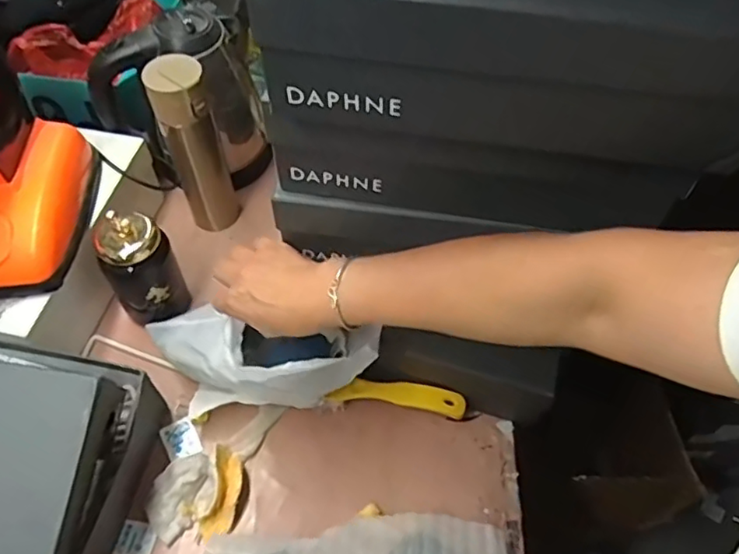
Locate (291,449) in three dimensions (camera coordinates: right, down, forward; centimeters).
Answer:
(-8.5, 18.8, 66.0)

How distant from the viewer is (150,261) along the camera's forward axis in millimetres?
670

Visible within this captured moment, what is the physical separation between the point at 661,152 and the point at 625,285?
0.088 meters

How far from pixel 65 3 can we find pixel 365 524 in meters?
0.803

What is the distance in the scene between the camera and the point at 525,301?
1.283 ft

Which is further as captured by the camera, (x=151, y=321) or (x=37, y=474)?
(x=151, y=321)

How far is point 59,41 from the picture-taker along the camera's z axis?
2.603 feet

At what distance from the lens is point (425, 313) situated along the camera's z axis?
0.436 m

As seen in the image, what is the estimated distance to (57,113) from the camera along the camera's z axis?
0.822m

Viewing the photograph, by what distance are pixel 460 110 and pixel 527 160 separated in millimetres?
64

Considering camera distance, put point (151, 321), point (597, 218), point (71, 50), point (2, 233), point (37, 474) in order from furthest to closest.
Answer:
point (71, 50) > point (151, 321) > point (2, 233) > point (37, 474) > point (597, 218)

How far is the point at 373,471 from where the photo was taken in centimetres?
65.6

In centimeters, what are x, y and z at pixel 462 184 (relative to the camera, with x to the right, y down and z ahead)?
(6.9, -6.8, 44.8)

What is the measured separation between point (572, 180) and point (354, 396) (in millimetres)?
364

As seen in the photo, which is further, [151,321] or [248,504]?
[151,321]

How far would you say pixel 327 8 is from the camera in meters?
0.329

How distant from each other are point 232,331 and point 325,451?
0.671 ft

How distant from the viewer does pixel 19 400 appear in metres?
0.508

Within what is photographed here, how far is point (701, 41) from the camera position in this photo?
1.003 feet

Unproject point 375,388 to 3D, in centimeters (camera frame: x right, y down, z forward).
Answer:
(0.6, 12.2, 66.2)

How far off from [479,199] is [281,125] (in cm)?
15.7

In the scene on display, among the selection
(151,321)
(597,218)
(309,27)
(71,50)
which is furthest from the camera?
(71,50)
